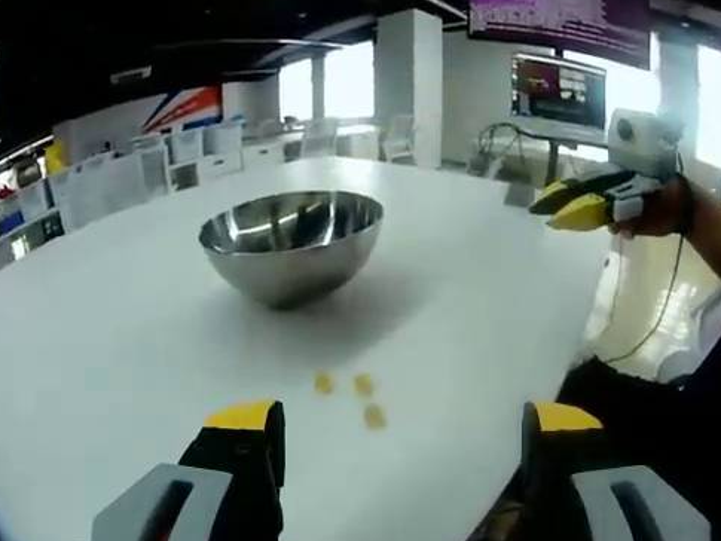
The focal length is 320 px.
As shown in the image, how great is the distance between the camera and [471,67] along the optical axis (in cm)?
394.8

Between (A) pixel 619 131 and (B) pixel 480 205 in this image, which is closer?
(A) pixel 619 131

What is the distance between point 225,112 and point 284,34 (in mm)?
2708

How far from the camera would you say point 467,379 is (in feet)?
0.739

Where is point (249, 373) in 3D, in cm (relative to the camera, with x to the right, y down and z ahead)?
(-9.6, 8.7, 24.7)

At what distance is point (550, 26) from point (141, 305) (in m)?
1.152

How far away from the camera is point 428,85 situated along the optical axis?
3.902 metres

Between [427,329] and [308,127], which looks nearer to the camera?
[427,329]

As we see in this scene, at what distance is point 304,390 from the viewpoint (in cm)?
23.0

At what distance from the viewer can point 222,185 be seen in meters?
0.966

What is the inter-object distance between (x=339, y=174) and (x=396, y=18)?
4135 millimetres

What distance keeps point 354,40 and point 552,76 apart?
18.116 feet

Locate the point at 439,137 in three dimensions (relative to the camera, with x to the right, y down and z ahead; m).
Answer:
(1.173, -2.044, 4.424)

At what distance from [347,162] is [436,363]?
3.412 ft

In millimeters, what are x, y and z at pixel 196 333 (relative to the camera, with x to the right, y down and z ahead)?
(-173, 67, 295)

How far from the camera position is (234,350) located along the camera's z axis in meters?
0.273

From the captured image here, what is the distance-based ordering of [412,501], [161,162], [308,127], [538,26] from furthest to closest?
1. [308,127]
2. [161,162]
3. [538,26]
4. [412,501]

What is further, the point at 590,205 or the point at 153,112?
the point at 153,112

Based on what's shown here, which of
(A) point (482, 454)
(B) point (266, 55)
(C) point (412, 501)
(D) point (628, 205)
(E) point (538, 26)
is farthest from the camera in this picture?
(B) point (266, 55)

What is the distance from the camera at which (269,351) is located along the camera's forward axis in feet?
0.891

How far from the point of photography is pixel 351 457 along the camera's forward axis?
0.578 ft

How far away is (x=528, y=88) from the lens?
0.731 m

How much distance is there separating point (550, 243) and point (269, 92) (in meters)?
7.212
